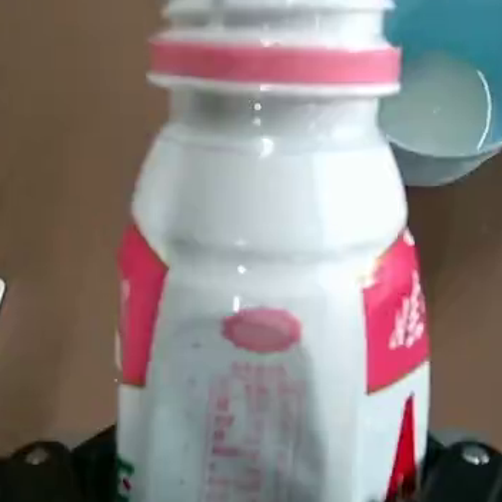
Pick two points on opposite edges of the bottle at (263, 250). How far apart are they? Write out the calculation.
Actual span ≈ 4.6 cm
Endpoints: (123, 250), (415, 250)
Span in pixels = 415 - 123 = 292 px
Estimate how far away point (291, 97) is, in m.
0.07
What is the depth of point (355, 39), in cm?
8.0
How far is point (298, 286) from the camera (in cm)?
7.6
